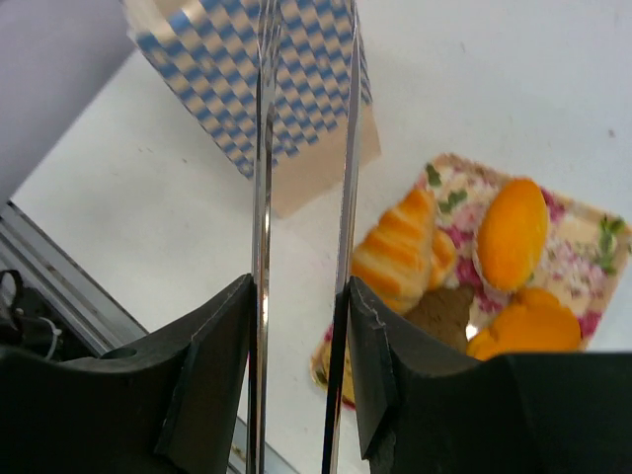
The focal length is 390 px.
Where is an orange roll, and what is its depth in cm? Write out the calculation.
Pixel: (512, 232)
Edge pixels: (481, 223), (544, 244)
Size in the image = √((544 - 481)² + (244 - 223)²) = 66 px
Actual size ≈ 5.9 cm
Distance = focal length · actual size / size in the image = 390 · 5.9 / 66 = 34.9 cm
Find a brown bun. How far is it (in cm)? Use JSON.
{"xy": [441, 314], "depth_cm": 34.7}
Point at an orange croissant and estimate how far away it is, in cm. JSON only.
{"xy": [400, 252], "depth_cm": 33.4}
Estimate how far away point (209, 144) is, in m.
0.558
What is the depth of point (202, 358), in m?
0.082
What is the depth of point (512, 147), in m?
0.439
